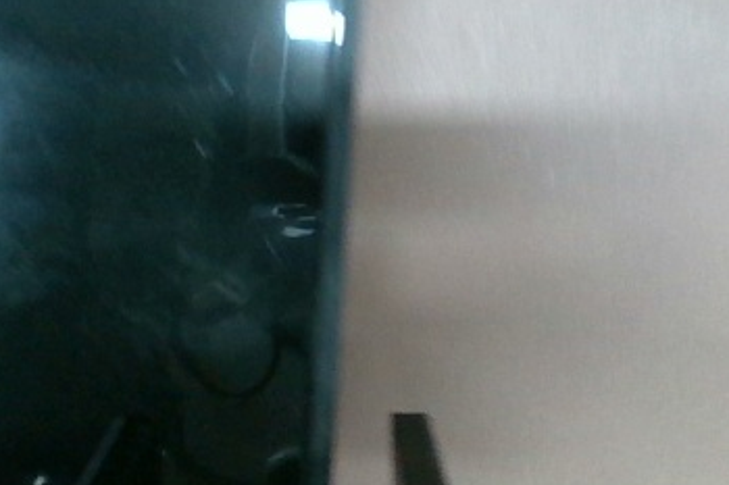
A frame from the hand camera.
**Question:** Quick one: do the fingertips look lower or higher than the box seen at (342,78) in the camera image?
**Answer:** lower

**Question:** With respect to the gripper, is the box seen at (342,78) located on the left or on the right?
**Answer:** right

